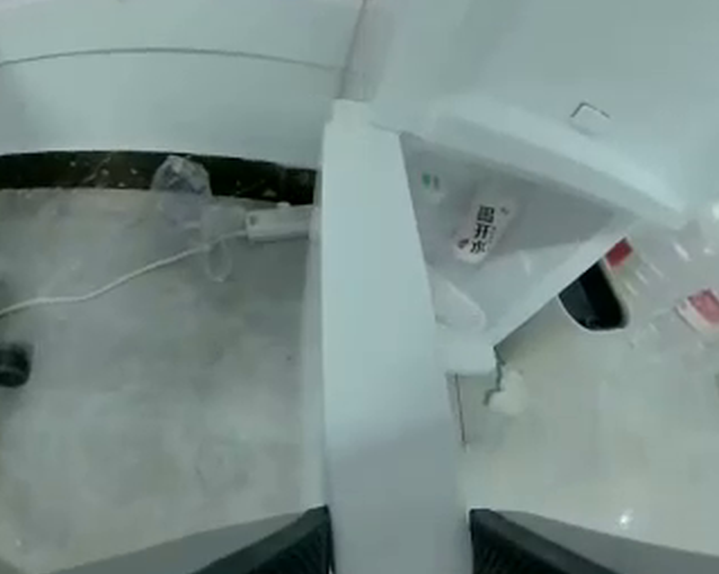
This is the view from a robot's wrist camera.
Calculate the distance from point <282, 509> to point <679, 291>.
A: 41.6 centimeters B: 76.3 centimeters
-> B
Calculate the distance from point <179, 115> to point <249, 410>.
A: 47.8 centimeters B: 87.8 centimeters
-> A
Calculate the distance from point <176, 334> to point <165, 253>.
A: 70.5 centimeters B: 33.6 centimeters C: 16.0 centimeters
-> C
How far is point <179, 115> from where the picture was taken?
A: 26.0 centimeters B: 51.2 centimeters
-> B
